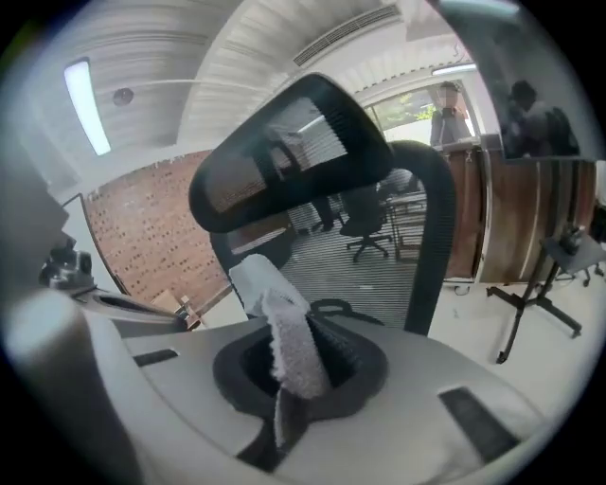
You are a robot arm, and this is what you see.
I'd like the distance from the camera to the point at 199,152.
Approx. 1.944 m
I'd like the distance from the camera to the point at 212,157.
Approx. 0.224 m
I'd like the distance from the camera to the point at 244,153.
Approx. 0.201 m
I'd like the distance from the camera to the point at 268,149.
Approx. 0.186 m
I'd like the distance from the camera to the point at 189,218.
Approx. 1.885 m
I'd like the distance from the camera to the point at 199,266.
Approx. 1.957 m
